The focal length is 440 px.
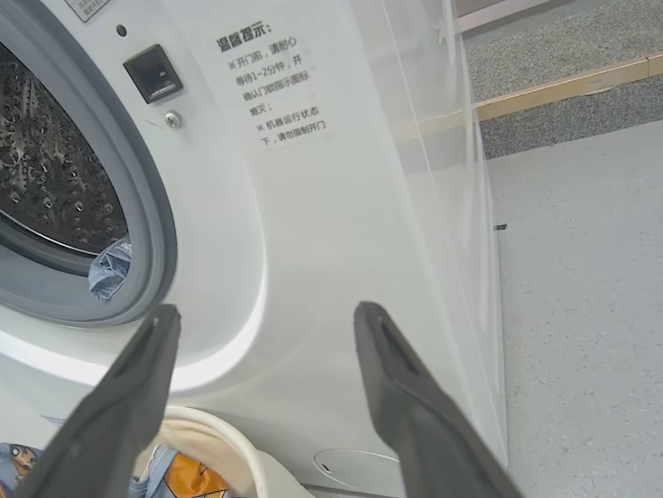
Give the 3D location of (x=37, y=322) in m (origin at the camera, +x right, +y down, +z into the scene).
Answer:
(-0.310, 0.079, 0.423)

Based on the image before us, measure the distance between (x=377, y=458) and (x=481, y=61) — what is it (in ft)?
2.71

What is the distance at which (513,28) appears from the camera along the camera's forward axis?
99.6 centimetres

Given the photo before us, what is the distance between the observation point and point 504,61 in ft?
2.97

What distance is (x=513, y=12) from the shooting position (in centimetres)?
100.4

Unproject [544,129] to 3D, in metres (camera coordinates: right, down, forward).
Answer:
(0.375, -0.213, 0.838)

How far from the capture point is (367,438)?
38.0 cm

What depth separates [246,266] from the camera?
0.28 metres

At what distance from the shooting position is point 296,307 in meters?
0.27

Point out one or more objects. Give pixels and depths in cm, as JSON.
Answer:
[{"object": "washing machine", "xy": [324, 307], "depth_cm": 26.5}]

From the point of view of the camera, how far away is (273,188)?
209 mm

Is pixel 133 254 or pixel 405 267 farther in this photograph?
pixel 133 254

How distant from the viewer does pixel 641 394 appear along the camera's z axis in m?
0.51

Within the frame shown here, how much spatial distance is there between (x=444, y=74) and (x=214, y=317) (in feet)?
0.85

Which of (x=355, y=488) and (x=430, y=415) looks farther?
(x=355, y=488)

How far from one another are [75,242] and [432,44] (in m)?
0.38

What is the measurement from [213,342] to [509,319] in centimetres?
42.3

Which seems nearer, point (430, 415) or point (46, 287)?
point (430, 415)
